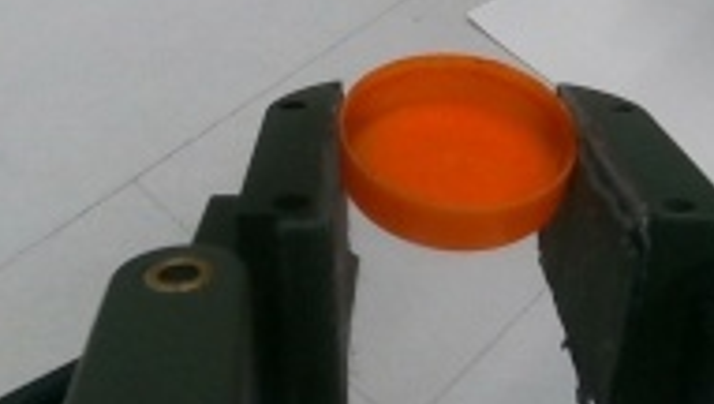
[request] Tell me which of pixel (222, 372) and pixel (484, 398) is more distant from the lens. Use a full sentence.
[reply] Looking at pixel (222, 372) and pixel (484, 398), the one further back is pixel (484, 398).
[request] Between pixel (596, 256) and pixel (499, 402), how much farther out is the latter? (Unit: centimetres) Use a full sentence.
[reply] The difference in camera distance, pixel (499, 402) minus pixel (596, 256), is 8.0 centimetres.
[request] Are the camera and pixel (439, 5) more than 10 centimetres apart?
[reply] yes
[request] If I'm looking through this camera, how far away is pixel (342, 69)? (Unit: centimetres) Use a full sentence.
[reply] From the look of it, pixel (342, 69) is 22.7 centimetres from the camera.
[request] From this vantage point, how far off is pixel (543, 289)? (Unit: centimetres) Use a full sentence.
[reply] The z-distance from the camera to pixel (543, 289) is 18.2 centimetres.
